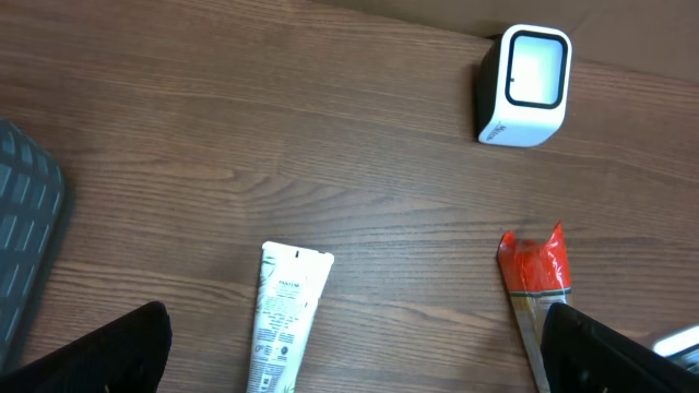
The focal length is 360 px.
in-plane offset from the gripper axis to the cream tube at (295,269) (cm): 6 to the left / 16 down
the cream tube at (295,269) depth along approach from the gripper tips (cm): 23
